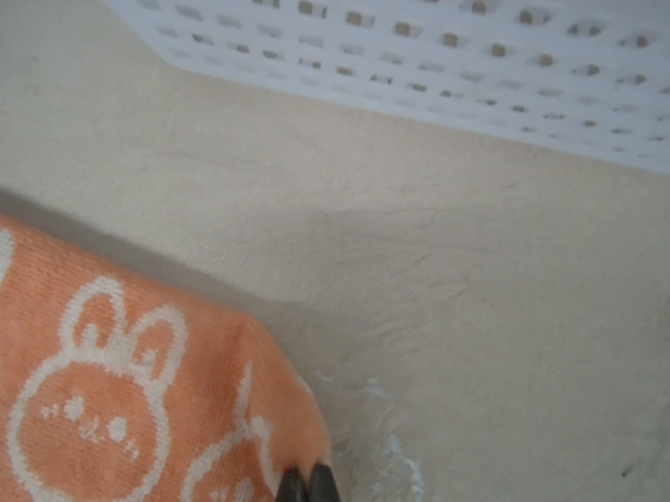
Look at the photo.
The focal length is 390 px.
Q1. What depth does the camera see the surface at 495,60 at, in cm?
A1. It's roughly 10.0 cm from the lens.

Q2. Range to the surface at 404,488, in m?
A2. About 0.131 m from the camera.

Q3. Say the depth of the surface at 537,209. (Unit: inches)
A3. I'd say 6.2 in.

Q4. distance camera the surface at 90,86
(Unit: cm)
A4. The depth is 14.3 cm.

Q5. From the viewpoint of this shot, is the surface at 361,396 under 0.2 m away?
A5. Yes.

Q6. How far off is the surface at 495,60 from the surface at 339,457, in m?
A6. Around 0.117 m, point to point.

